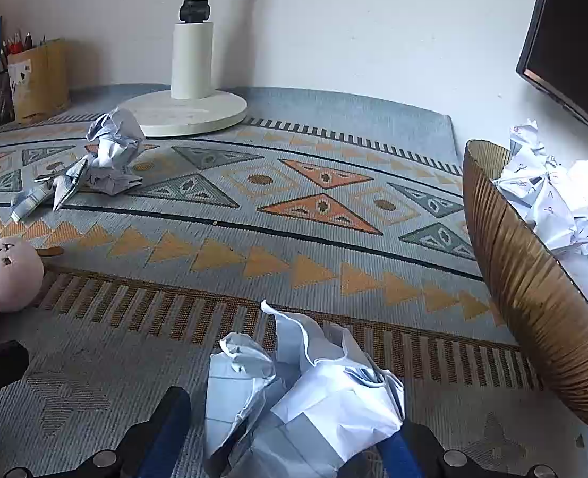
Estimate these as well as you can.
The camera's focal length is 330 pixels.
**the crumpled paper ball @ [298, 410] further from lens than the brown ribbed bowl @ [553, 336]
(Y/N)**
N.

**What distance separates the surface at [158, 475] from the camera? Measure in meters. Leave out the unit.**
0.065

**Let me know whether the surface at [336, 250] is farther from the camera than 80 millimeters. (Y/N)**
Y.

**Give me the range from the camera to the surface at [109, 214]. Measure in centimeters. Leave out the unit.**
19.5

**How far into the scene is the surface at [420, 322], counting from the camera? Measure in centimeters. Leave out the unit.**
16.6

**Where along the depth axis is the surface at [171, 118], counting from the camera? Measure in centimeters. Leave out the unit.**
30.3

